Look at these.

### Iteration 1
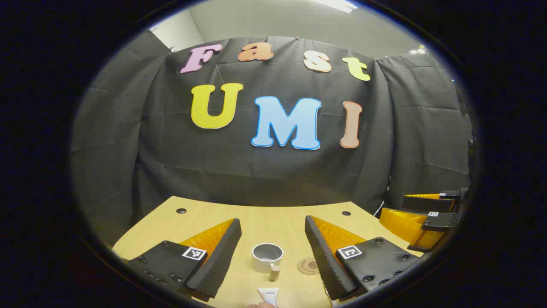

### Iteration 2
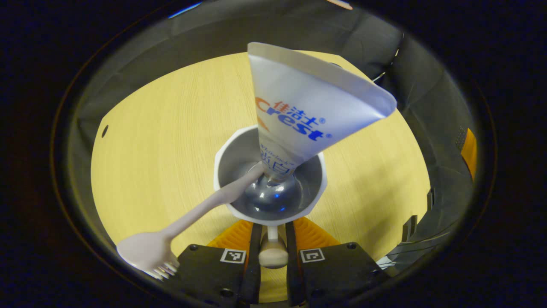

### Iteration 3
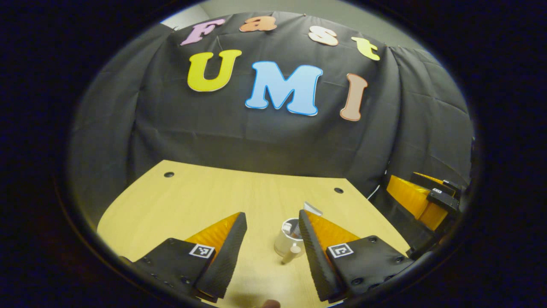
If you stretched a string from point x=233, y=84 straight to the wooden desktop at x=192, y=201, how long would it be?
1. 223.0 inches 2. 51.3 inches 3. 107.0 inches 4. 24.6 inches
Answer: 4
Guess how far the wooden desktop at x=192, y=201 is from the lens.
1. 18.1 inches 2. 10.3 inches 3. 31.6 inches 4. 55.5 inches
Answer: 1
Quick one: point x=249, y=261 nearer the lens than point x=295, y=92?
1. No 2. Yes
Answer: 2
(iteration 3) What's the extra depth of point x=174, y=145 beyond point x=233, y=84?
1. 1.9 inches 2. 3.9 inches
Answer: 2
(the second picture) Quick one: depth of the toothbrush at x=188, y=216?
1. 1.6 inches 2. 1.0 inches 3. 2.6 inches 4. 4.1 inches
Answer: 3
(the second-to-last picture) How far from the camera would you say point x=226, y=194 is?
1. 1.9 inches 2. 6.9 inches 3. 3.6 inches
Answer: 3
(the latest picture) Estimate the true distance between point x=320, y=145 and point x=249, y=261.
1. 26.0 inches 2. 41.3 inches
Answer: 1
